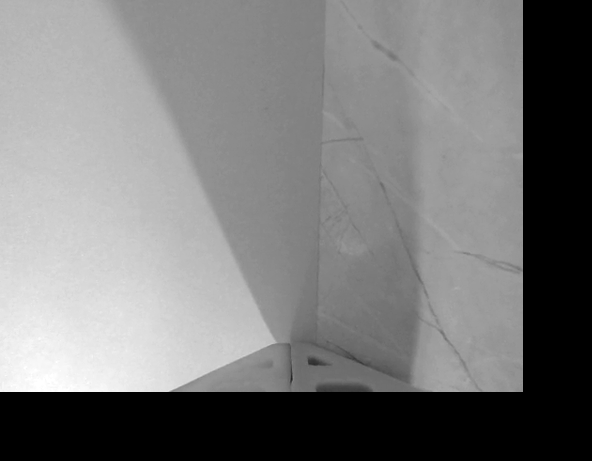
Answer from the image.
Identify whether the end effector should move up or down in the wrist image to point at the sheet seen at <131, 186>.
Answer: Up
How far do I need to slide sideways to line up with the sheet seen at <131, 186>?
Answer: Left by 3.7 centimeters
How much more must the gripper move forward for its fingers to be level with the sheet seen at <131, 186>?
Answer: 1.1 centimeters
